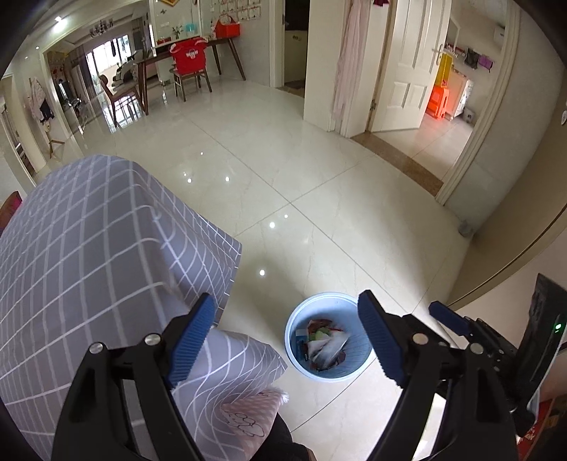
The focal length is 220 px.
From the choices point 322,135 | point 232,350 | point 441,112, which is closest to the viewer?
point 232,350

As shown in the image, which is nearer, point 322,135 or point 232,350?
point 232,350

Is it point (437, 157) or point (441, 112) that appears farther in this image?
point (441, 112)

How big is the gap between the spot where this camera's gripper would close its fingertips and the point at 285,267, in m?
0.765

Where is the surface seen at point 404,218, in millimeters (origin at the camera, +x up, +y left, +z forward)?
(106, -651, 1065)

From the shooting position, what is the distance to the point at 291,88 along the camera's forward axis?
2.190m

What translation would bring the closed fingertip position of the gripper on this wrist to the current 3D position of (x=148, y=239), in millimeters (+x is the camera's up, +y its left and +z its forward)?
(34, 103, 11)

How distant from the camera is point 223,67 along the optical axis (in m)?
2.557

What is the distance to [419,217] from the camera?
108.0 centimetres

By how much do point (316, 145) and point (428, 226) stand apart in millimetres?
906

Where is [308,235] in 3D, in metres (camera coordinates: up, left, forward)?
(0.013, -0.104, 0.985)

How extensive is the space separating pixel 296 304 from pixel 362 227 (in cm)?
50.1

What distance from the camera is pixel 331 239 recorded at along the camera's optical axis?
97.4 centimetres

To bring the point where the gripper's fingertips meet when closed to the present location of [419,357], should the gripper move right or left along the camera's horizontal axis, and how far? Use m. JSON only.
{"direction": "right", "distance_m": 0.049}

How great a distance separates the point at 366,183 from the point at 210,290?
112.8 cm

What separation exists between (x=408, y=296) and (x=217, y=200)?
3.401ft

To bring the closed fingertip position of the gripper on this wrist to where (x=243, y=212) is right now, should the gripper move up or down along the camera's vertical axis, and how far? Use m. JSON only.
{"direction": "up", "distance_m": 0.161}

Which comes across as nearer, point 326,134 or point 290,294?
point 290,294

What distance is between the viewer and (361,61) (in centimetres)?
97.9

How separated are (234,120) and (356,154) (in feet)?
3.453

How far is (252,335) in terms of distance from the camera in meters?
0.731

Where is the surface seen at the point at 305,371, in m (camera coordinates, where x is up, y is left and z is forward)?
(-0.312, -0.048, 0.444)

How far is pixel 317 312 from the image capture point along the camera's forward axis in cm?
66.3

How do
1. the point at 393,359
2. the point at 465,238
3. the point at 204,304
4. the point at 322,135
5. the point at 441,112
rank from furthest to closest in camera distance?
the point at 441,112
the point at 322,135
the point at 465,238
the point at 204,304
the point at 393,359

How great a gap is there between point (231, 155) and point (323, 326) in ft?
3.782

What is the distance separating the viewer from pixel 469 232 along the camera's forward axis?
100.6 centimetres

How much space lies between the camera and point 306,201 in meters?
1.103
